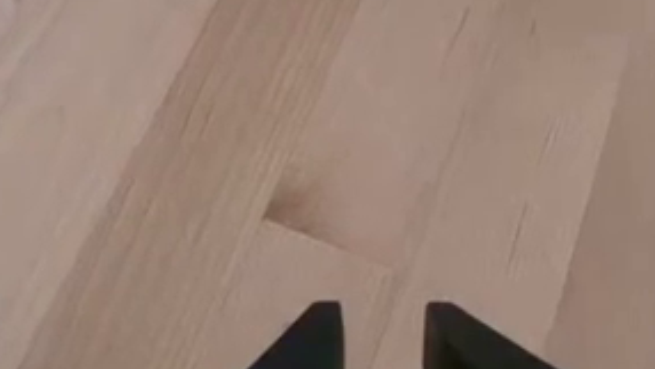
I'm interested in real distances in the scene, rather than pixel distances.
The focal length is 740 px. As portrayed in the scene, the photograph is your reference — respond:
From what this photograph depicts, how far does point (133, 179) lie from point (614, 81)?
166 millimetres

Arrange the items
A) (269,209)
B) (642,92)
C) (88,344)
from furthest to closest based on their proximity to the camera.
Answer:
(642,92)
(269,209)
(88,344)

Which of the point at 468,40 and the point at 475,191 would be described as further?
the point at 468,40

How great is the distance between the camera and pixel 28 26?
0.839 feet

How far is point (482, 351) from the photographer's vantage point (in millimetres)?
87

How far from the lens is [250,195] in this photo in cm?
23.5

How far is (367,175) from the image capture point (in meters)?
0.24

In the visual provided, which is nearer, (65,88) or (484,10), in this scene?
(65,88)

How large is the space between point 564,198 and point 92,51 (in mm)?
164

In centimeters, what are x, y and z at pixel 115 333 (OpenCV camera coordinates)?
(-6.2, 4.4, 21.5)

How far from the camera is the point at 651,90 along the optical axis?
260 millimetres

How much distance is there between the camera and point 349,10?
266mm

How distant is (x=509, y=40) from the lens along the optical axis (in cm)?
26.5

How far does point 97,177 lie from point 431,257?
10.8 cm

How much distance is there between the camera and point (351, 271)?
0.23m

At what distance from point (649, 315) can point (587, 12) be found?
0.11 meters

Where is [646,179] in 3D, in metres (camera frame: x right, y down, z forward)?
(0.105, -0.001, 0.246)

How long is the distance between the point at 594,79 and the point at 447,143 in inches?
2.32

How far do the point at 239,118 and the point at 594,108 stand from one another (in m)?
0.12

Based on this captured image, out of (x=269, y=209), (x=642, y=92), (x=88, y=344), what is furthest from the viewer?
(x=642, y=92)

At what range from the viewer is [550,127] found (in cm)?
25.2

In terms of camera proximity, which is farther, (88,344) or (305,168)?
(305,168)

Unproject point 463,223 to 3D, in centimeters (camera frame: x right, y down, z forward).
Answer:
(4.3, 1.3, 23.6)
